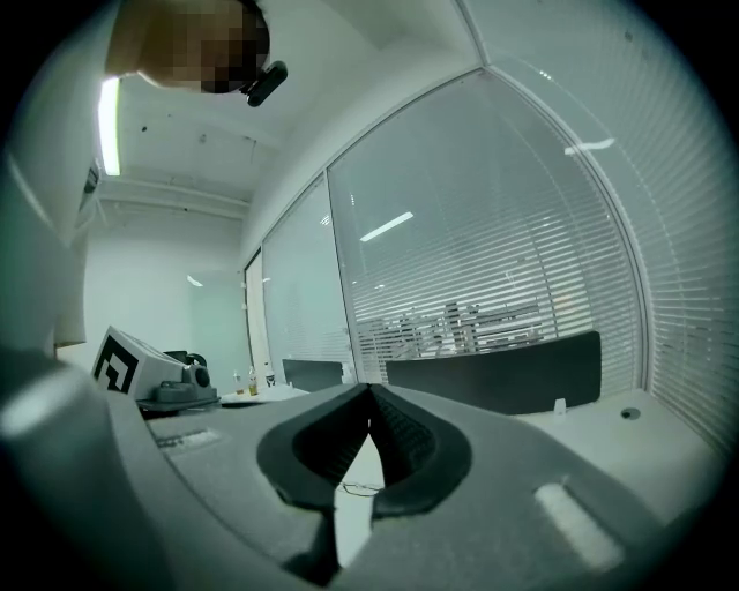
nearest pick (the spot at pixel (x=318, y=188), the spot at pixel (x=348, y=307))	the spot at pixel (x=348, y=307)
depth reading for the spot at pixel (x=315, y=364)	101.8 cm
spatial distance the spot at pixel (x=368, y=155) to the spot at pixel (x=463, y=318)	97.6 cm
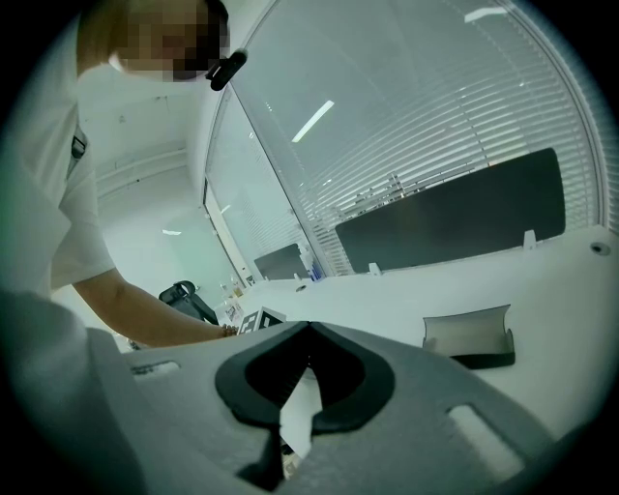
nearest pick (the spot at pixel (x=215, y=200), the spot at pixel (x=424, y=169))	the spot at pixel (x=424, y=169)
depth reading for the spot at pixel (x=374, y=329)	32.6 cm
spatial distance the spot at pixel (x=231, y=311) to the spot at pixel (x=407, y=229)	78.6 cm
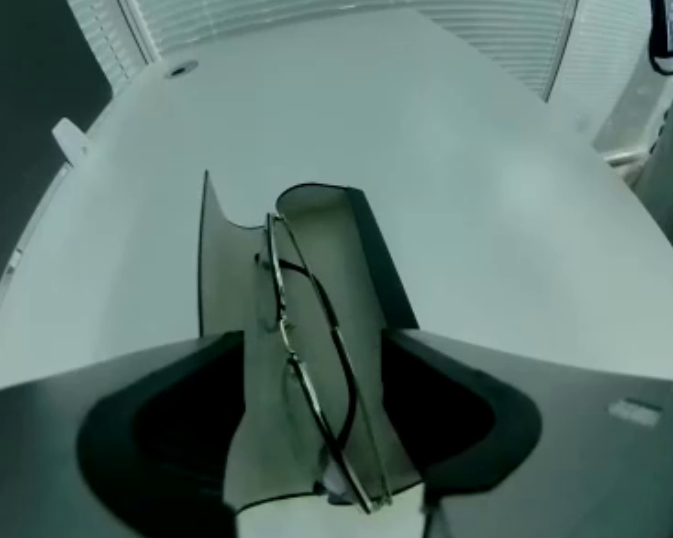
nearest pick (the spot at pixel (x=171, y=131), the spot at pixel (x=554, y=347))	the spot at pixel (x=554, y=347)
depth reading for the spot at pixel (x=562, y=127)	21.3 cm
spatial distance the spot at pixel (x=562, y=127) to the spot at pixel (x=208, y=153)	35.7 cm
